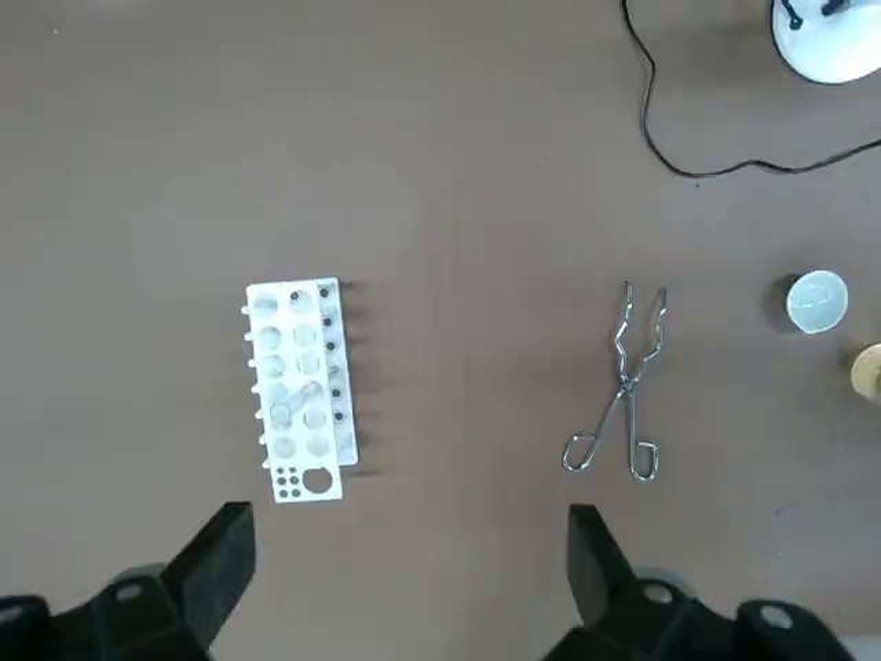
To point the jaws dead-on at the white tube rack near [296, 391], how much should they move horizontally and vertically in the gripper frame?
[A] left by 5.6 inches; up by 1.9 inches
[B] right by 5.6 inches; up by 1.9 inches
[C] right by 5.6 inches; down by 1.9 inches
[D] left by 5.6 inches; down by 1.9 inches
D
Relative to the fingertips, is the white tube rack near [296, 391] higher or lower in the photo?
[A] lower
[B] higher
B
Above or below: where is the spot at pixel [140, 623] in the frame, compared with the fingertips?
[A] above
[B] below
B
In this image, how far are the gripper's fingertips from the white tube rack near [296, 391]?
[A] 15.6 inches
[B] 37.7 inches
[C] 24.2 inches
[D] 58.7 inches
A
